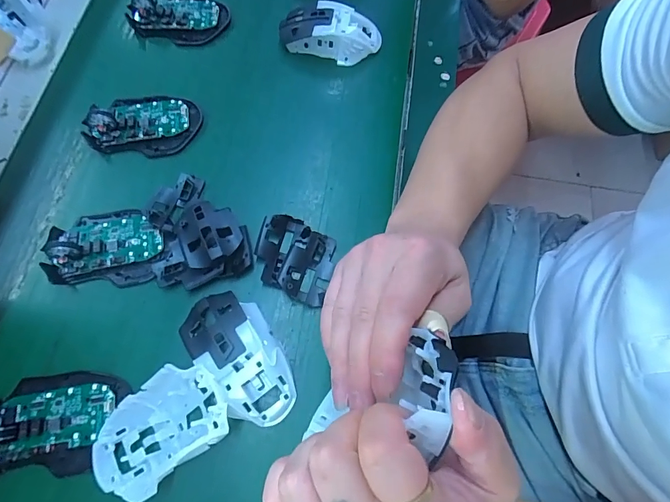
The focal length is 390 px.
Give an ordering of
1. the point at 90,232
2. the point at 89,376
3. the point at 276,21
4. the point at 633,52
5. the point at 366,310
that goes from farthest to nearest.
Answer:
the point at 276,21, the point at 90,232, the point at 89,376, the point at 633,52, the point at 366,310

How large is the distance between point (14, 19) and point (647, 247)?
2.170 feet

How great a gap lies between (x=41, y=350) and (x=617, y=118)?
1.690ft

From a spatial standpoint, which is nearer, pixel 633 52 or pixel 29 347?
pixel 633 52

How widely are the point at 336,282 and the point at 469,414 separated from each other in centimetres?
12.3

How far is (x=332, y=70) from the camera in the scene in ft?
1.441

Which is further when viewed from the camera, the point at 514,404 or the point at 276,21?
the point at 276,21

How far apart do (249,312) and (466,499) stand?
8.44 inches

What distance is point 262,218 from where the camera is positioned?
1.203 ft

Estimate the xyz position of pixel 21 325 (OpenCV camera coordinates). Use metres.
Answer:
(-0.284, 0.067, 0.347)

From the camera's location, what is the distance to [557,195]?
49.05 inches

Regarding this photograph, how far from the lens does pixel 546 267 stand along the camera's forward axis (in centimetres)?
41.8

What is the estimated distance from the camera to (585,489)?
395mm

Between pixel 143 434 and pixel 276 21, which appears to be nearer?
pixel 143 434

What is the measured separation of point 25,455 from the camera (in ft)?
0.991

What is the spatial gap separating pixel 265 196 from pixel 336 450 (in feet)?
0.866

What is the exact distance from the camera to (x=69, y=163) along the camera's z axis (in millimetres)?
390

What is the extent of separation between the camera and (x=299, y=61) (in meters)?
0.440

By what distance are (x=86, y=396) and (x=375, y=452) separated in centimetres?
27.4

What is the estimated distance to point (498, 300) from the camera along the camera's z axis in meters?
0.435

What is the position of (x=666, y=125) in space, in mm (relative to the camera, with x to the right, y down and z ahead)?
(240, -92, 286)

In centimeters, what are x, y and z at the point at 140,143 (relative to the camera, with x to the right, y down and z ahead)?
(-20.4, -11.3, 39.6)

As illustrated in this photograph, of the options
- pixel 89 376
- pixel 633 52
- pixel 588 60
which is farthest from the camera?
pixel 89 376
